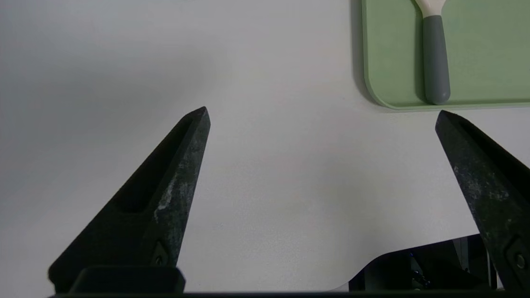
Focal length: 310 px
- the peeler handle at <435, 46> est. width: 2.1 cm.
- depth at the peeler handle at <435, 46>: 28.9 cm.
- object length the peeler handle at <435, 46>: 8.5 cm.
